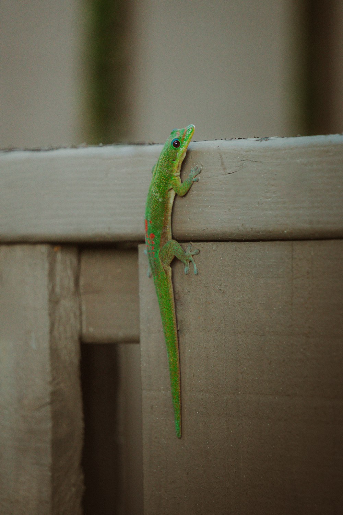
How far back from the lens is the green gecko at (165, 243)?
22.6 centimeters.
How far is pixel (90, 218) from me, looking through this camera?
23.4 centimeters.
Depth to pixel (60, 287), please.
24.4 centimeters.
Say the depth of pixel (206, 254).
22.3 centimeters.
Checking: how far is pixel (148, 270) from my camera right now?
23.2 centimeters.
